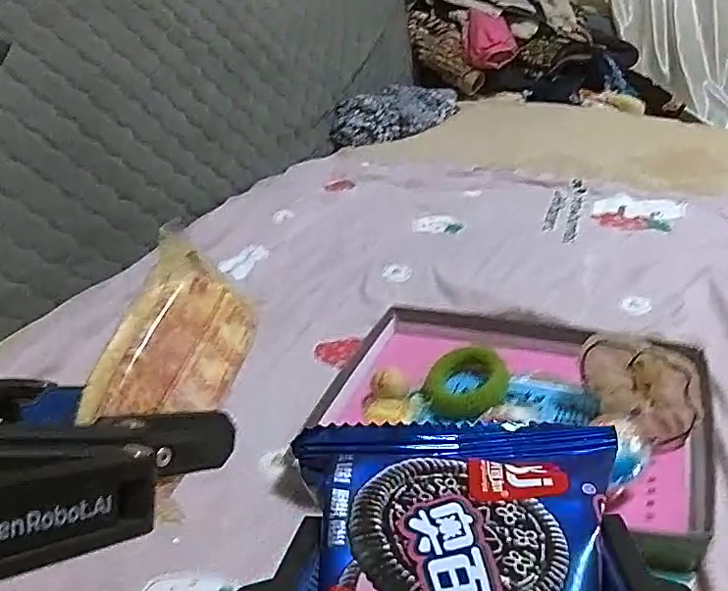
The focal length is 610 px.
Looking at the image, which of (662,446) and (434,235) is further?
(434,235)

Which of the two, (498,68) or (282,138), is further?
(498,68)

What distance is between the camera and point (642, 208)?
84.7cm

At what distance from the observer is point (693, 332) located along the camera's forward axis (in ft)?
1.760

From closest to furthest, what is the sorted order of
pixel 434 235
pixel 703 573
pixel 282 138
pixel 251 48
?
1. pixel 703 573
2. pixel 434 235
3. pixel 251 48
4. pixel 282 138

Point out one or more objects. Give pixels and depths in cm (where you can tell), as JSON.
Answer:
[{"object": "blue cookie packet", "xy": [457, 590], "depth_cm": 8.9}, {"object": "green ring", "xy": [465, 380]}]

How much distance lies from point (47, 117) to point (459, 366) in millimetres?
674

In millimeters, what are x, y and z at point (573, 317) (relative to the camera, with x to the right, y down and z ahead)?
(211, 20, 584)

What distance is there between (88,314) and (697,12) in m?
2.448

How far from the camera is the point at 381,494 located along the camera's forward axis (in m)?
0.108

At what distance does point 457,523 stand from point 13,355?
27.25 inches

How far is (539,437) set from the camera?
11.4cm

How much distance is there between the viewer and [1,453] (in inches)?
3.98

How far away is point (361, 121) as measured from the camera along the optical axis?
1386 millimetres

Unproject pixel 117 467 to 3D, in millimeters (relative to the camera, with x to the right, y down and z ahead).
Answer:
(-52, 33, 114)

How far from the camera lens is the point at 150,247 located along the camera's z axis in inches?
37.09

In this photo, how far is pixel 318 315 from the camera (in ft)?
2.136

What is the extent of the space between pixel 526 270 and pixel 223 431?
0.559 meters
